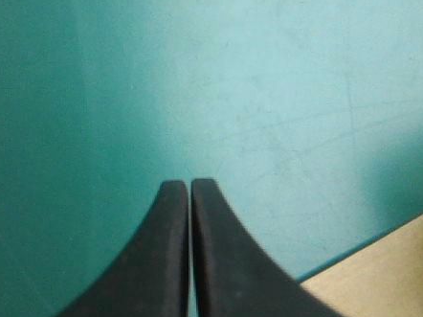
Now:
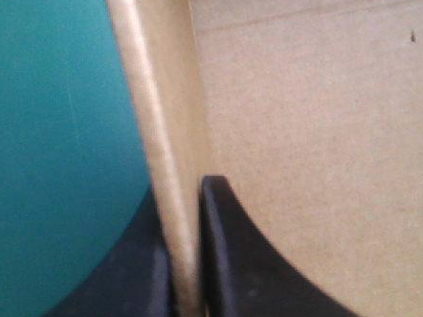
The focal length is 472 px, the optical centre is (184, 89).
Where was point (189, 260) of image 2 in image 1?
moved
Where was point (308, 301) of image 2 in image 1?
on the gripper
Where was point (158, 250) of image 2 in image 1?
on the gripper
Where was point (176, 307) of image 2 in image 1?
on the gripper
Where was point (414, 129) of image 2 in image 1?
out of view
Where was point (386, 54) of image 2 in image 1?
out of view
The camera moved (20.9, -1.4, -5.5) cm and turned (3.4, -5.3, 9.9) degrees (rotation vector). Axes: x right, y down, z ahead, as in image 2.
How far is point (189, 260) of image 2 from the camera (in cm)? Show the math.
Same point in image 1: it moved, so can't triangulate
Depth ≈ 8.8 cm
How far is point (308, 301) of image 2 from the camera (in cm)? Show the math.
Same point in image 1: it moves with the camera, so can't triangulate
Depth ≈ 6.7 cm
